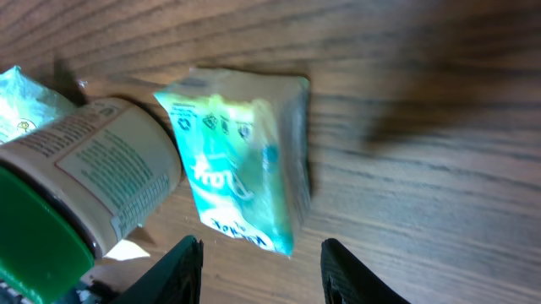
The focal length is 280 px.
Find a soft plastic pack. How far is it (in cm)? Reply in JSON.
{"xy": [235, 110], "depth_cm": 8.6}
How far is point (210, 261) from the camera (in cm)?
22.0
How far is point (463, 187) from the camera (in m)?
0.094
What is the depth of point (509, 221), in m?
0.093
